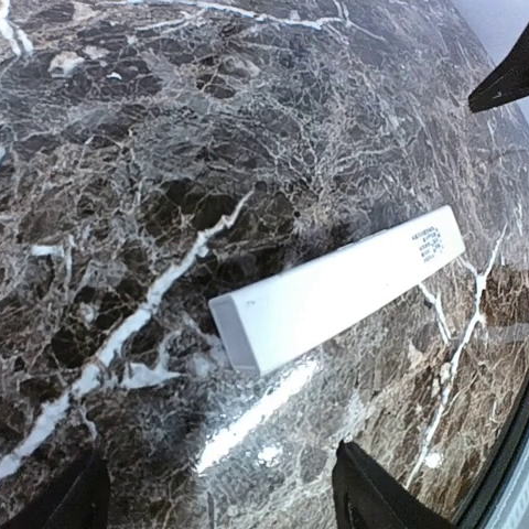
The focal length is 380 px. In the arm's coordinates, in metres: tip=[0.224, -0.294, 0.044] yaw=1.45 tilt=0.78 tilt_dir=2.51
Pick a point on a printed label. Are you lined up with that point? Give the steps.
Printed label: at (429, 241)
Where the gripper would land if lowered straight down: (177, 441)
Error right in the image ≈ 0.119 m
Error up in the image ≈ 0.080 m
Image right, in the arm's axes = (cos(yaw), sin(yaw)) = (cos(1.45), sin(1.45)) = (0.121, 0.993)
Image up, in the arm's axes = (-sin(yaw), cos(yaw)) = (-0.993, 0.121)
Move = error right × image right + error up × image up = 0.119 × (0.121, 0.993) + 0.080 × (-0.993, 0.121) = (-0.065, 0.128) m
Goal = tip + move = (0.224, -0.294) + (-0.065, 0.128) = (0.159, -0.166) m
Length of the move = √((-0.065)² + 0.128²) = 0.144 m
Lined up (within 0.02 m)? 0.144 ≥ 0.02, so no
